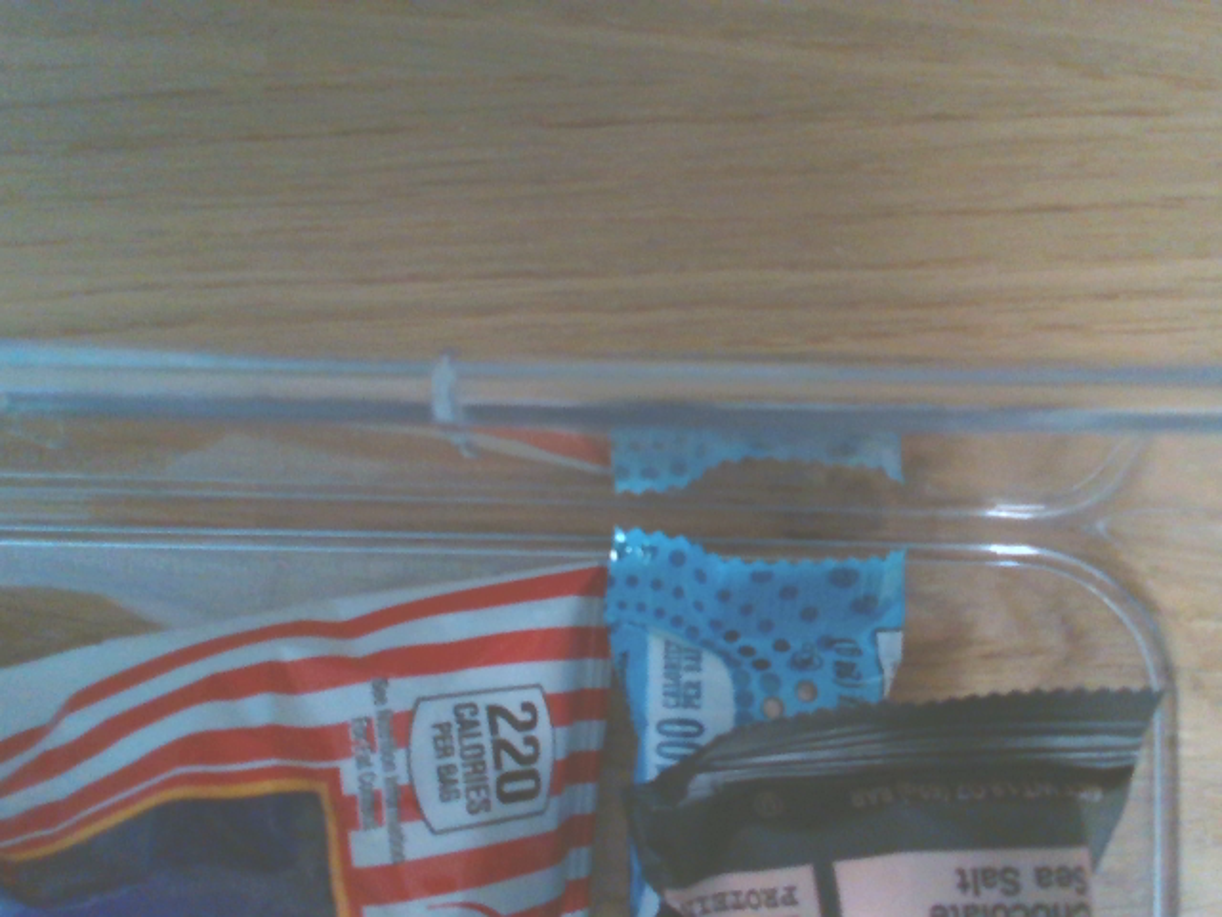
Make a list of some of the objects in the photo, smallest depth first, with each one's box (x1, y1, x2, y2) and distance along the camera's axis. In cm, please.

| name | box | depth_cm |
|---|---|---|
| red striped snack bag | [0, 567, 609, 917] | 14.0 |
| blue snack bar wrapper | [605, 529, 905, 783] | 15.5 |
| clear plastic container | [0, 348, 1222, 917] | 17.3 |

